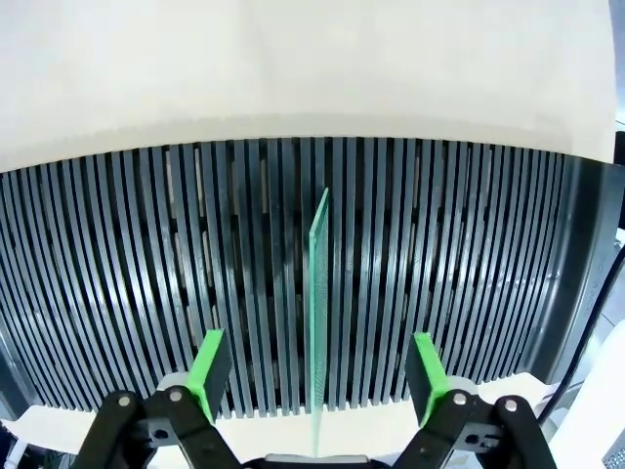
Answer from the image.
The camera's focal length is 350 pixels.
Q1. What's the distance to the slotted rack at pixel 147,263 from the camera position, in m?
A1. Approximately 0.178 m.

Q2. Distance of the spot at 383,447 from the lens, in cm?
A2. Approximately 28.8 cm.

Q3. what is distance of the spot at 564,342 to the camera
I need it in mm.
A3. Approximately 214 mm.

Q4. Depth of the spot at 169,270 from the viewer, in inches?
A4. Approximately 7.0 in.

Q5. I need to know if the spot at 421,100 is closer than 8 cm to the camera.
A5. No.

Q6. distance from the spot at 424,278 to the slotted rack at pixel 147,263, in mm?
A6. Approximately 160 mm.

